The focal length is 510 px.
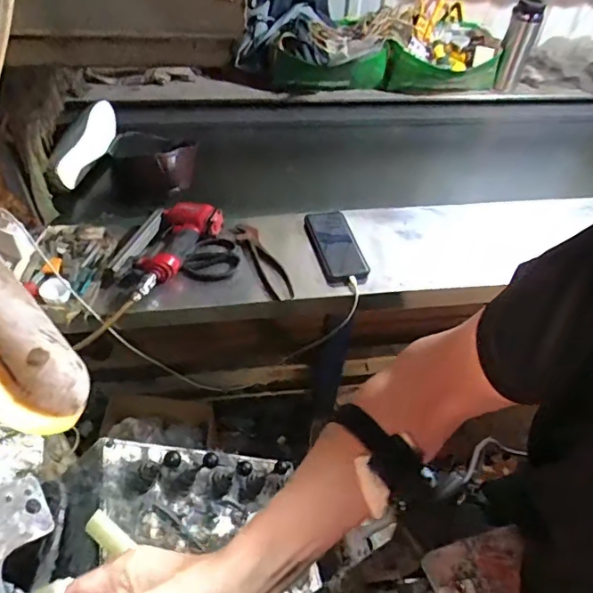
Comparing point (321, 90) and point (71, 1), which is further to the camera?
point (321, 90)

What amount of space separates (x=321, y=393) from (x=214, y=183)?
28.91 inches

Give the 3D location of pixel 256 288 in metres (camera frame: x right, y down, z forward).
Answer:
(-0.074, -0.014, 0.954)

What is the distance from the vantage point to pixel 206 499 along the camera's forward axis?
2.502ft

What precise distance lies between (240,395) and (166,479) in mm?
845

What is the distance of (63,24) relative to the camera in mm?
738

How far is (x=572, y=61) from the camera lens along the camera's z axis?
4.779ft

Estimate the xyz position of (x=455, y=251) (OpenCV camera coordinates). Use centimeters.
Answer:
(32.7, -9.3, 105.6)

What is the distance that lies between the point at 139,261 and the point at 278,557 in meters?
0.673

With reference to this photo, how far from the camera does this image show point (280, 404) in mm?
1602

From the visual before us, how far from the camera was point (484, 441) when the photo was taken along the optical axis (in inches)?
16.54

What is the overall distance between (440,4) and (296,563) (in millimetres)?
1479

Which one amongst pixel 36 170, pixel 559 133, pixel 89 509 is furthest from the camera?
pixel 559 133

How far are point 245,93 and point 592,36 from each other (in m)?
0.997

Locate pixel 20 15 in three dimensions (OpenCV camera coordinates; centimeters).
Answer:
(-37.7, -38.4, 70.2)

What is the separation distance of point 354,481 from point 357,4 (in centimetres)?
139.0

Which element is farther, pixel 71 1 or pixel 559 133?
pixel 559 133

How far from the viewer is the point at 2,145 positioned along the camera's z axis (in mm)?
856

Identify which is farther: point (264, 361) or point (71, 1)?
point (264, 361)

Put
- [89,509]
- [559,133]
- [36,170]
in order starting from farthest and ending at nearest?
1. [559,133]
2. [36,170]
3. [89,509]

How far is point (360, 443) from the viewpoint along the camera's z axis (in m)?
0.440

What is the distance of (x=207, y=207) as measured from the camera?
97.9 cm

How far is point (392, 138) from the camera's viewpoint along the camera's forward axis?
136.5 centimetres
